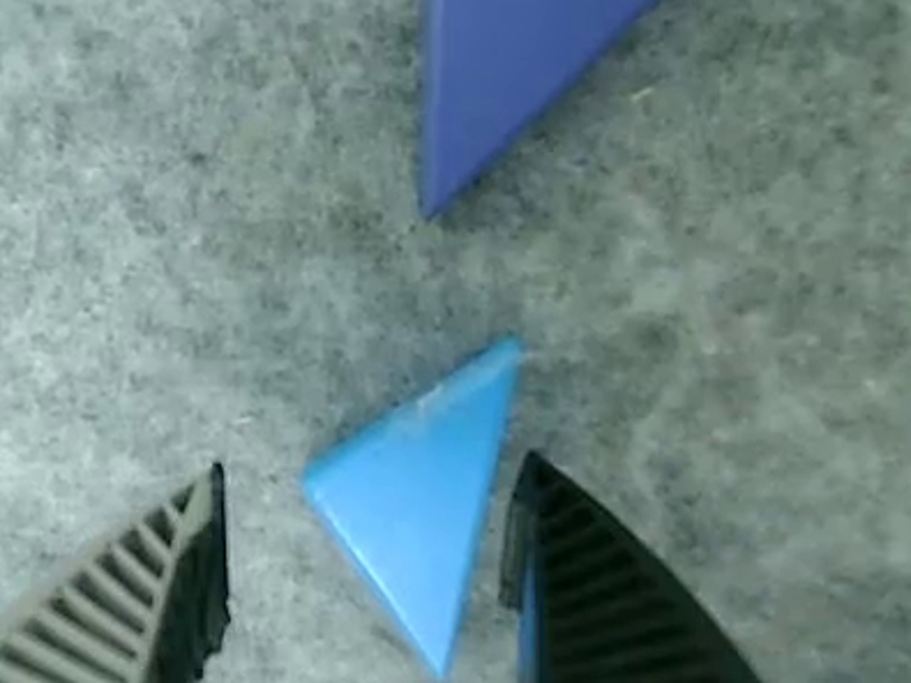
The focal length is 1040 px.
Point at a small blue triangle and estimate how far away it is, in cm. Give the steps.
Pixel: (420, 497)
Endpoints: (310, 467), (487, 510)
Apparent span = √((487 - 310)² + (510 - 467)²) = 182 px
Actual span ≈ 2.4 cm
Distance from the camera = focal length · actual span / apparent span = 1040 · 2.4 / 182 = 13.7 cm
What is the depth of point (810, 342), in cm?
14.1
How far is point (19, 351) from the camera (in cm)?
14.2
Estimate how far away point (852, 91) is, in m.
0.135
